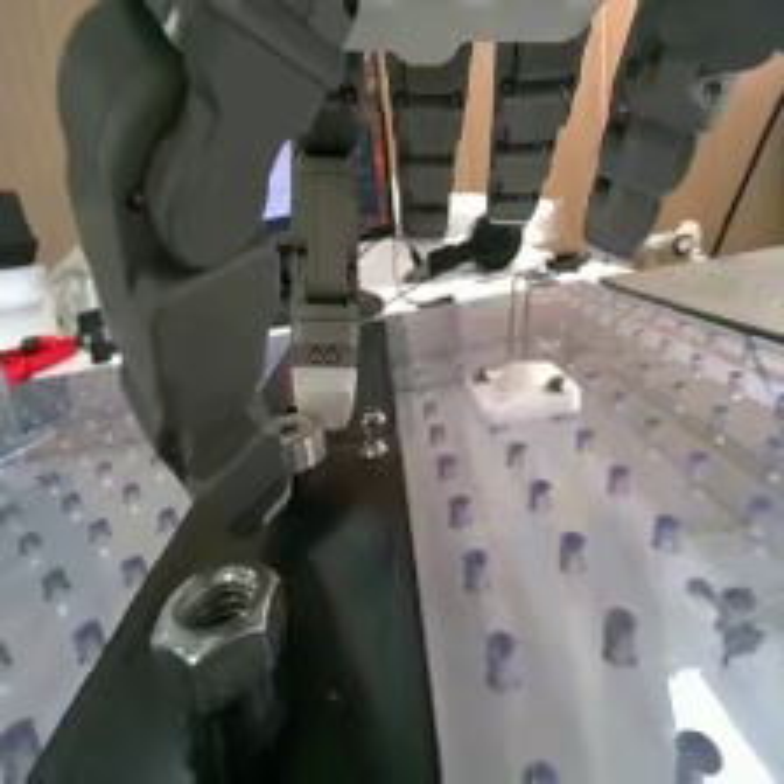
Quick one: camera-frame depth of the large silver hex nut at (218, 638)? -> around 71 mm
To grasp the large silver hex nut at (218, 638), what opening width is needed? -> around 19 mm
